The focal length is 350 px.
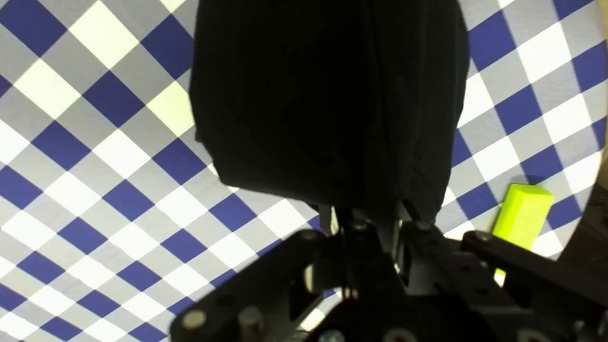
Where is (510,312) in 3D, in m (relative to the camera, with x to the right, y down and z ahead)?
(0.047, 0.032, 0.080)

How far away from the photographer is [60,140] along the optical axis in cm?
37.0

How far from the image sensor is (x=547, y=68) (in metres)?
0.37

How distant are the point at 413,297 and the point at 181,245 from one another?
1.361ft

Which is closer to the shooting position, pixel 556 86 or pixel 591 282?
pixel 591 282

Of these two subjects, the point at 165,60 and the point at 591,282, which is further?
the point at 165,60

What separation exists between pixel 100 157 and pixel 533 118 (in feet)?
1.60

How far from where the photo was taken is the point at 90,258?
459 millimetres

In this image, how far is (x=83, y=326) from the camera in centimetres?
52.9

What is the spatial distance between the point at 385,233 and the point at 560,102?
1.189 feet

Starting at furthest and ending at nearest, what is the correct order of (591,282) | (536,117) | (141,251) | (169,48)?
(141,251) → (536,117) → (169,48) → (591,282)

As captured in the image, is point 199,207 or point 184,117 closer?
point 184,117

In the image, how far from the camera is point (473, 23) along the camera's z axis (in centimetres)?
34.2

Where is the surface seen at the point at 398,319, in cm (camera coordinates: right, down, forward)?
(2.1, 3.2, 7.6)

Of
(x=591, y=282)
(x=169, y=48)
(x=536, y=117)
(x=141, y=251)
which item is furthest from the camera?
(x=141, y=251)

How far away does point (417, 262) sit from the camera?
12.1 cm

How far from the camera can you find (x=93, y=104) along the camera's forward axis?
13.91 inches

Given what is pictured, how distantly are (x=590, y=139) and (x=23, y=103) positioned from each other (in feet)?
2.05

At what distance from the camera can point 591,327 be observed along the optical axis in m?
0.09

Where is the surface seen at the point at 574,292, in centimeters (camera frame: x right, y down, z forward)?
(7.5, 3.4, 9.6)

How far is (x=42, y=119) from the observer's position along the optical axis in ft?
1.17

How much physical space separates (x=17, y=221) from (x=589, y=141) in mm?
689

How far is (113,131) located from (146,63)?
0.09 m
